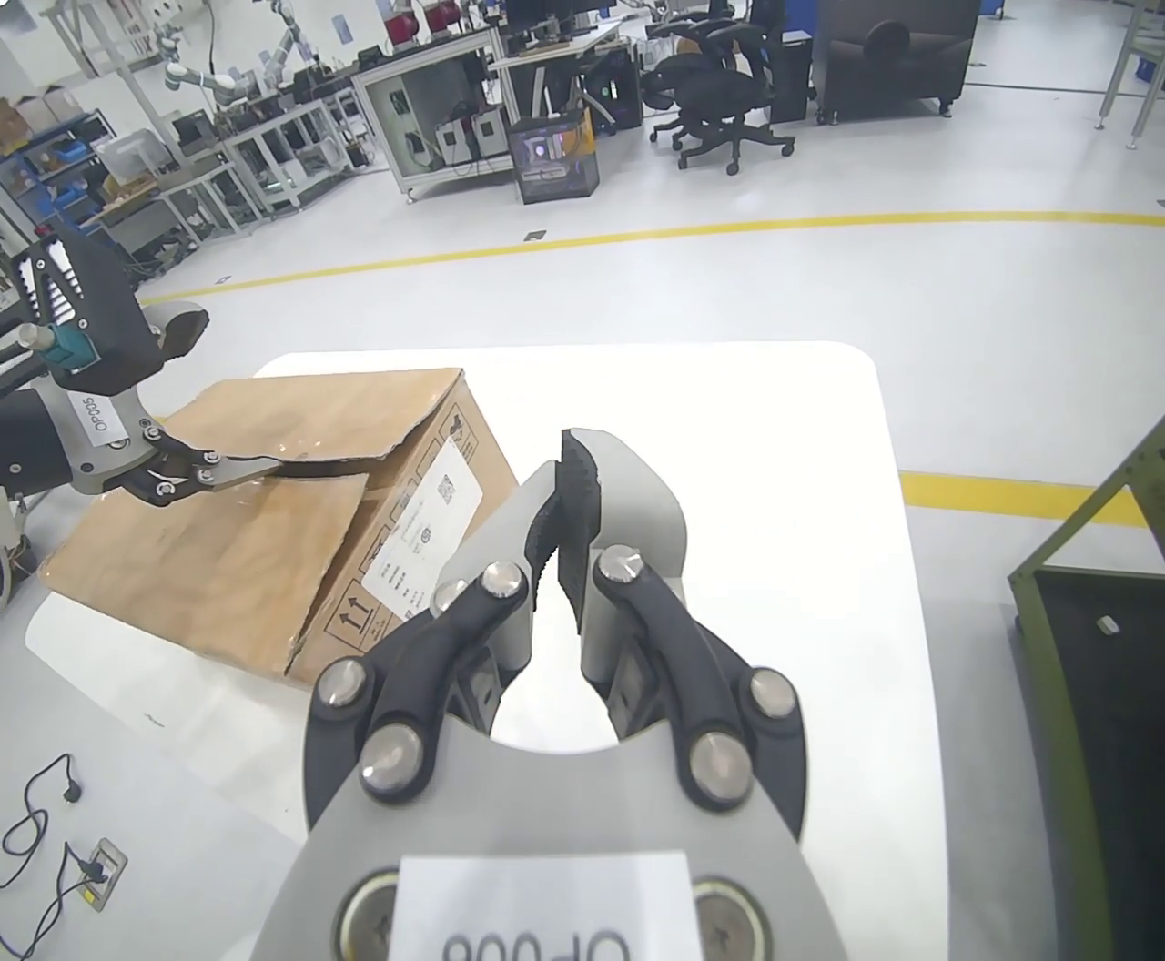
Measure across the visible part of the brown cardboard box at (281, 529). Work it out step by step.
Actual size ~ 22.5 cm
Opposite edges: (181, 643), (422, 371)
Size in the image = sqrt((422 - 181)**2 + (643 - 371)**2) = 363 px
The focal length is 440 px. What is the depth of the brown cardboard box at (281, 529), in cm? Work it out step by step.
Distance = focal length * actual size / size in the image = 440 * 22.5 / 363 = 27.3 cm
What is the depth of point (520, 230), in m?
2.493
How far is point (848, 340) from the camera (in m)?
1.350
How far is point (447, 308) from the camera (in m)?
2.091
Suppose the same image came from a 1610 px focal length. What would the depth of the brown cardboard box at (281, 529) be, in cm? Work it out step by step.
Distance = focal length * actual size / size in the image = 1610 * 22.5 / 363 = 99.8 cm
